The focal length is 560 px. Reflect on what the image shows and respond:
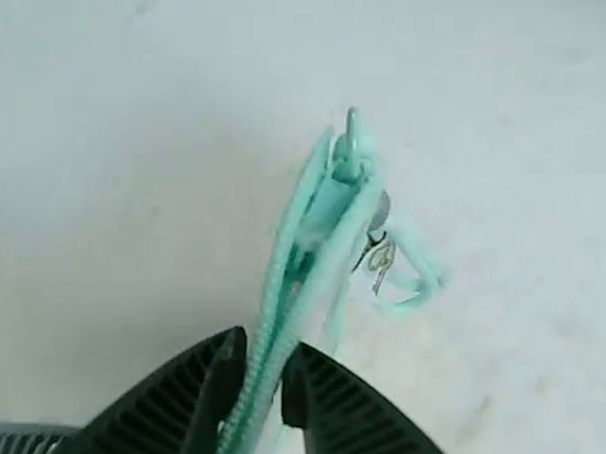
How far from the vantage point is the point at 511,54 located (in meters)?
0.363

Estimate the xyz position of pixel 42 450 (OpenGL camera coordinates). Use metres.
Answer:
(-0.076, -0.065, -0.159)

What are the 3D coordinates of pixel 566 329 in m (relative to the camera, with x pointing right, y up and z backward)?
(0.142, -0.055, -0.309)

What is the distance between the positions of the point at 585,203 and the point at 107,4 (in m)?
0.333

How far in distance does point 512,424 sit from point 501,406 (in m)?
0.010

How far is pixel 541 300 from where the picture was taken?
31.5cm

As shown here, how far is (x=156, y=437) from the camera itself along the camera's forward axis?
93 millimetres

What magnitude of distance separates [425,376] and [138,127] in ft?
0.761

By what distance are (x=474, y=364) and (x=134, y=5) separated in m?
0.319

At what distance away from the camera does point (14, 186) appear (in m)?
0.353

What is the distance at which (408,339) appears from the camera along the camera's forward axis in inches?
12.20

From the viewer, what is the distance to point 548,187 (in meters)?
0.334

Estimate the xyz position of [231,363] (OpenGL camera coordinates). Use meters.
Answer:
(-0.016, -0.030, -0.121)

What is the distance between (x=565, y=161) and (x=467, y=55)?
89 mm

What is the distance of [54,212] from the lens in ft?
1.132

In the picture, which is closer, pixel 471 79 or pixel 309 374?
pixel 309 374

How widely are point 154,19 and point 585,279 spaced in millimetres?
315

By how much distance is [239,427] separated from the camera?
0.127 m

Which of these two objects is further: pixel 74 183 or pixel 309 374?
pixel 74 183

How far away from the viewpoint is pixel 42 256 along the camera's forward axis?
0.336m
